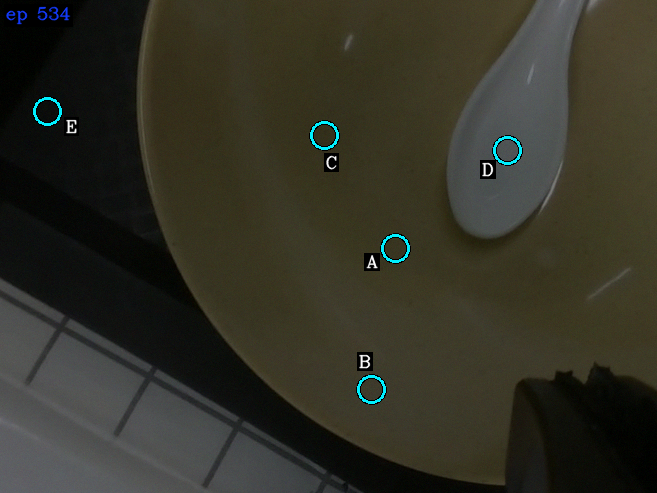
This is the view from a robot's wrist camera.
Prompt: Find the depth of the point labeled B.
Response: Roughly 22.3 cm

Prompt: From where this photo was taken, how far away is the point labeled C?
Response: Roughly 26.6 cm

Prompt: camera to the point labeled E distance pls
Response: Roughly 29.1 cm

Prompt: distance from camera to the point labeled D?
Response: Roughly 27.6 cm

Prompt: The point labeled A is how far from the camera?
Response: Roughly 27.0 cm

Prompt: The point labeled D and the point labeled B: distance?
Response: Roughly 10.9 cm

